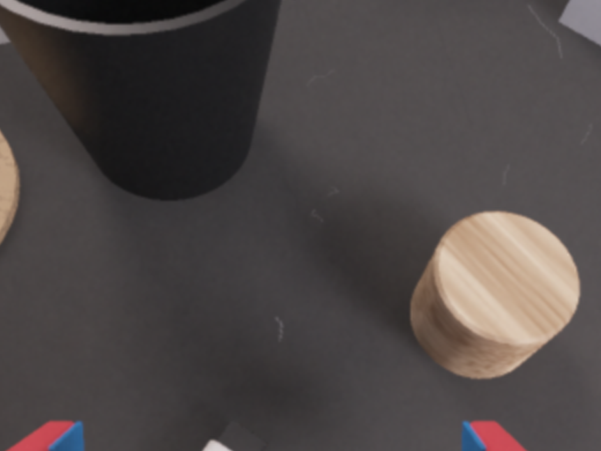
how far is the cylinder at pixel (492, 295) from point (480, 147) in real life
approx. 0.092 meters

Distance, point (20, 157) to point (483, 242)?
approx. 0.170 meters

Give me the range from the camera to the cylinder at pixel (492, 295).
approx. 0.182 meters

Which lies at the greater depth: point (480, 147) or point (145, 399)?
point (480, 147)

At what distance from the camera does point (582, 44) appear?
approx. 0.289 meters

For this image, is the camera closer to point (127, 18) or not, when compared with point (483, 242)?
no

